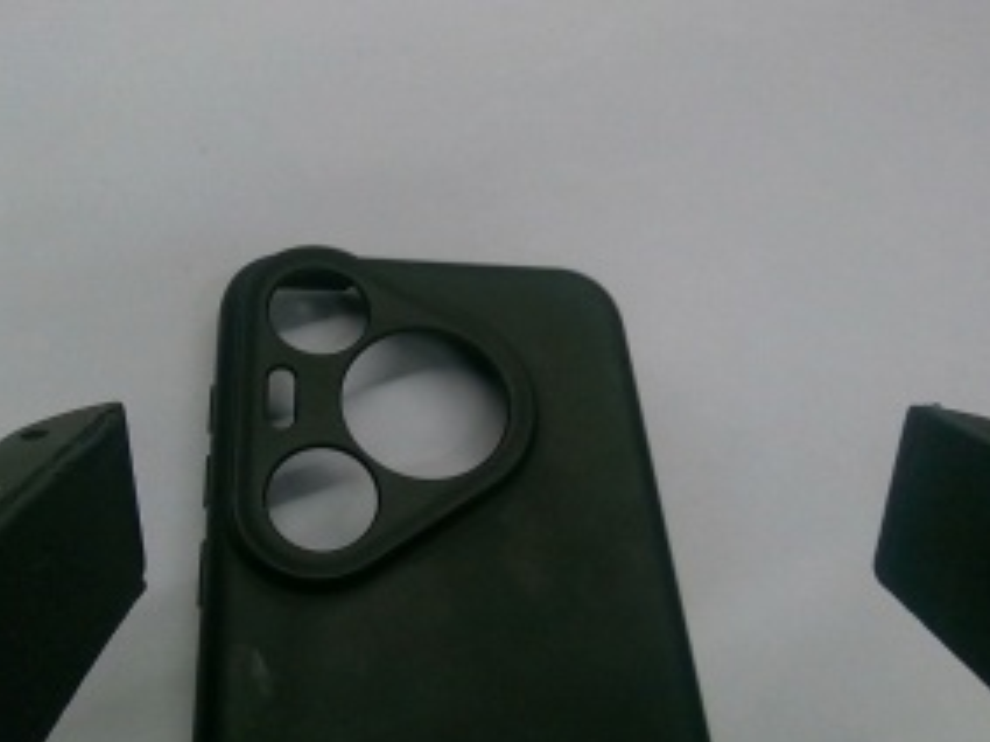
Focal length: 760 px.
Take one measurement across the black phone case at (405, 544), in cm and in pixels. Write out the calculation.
Physical span ≈ 7.5 cm
Endpoints: (208, 544), (666, 544)
Span in the image = 666 − 208 = 458 px
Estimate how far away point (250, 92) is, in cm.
17.8
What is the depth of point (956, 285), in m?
0.183
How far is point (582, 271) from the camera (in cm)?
16.7
